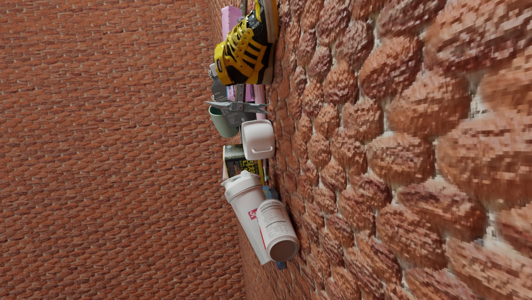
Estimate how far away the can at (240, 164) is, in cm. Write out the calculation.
Endpoints: (223, 164), (262, 165)
Physical span ≈ 11.1 cm
Apparent span = √((262 − 223)² + (165 − 164)²) = 39 px
Focal length ≈ 380 px
Depth = focal length × physical span ÷ apparent span = 380 × 11.1 ÷ 39 = 108.2 cm
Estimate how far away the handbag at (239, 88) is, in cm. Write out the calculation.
Endpoints: (209, 65), (252, 103)
Physical span ≈ 16.1 cm
Apparent span = √((252 − 209)² + (103 − 65)²) = 57 px
Depth = focal length × physical span ÷ apparent span = 380 × 16.1 ÷ 57 = 107.3 cm
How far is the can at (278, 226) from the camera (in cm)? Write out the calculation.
Endpoints: (269, 199), (286, 261)
Physical span ≈ 13.7 cm
Apparent span = √((286 − 269)² + (261 − 199)²) = 64 px
Depth = focal length × physical span ÷ apparent span = 380 × 13.7 ÷ 64 = 81.3 cm
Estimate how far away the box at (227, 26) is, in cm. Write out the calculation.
Endpoints: (242, 4), (249, 102)
Physical span ≈ 24.0 cm
Apparent span = √((249 − 242)² + (102 − 4)²) = 98 px
Depth = focal length × physical span ÷ apparent span = 380 × 24.0 ÷ 98 = 93.1 cm
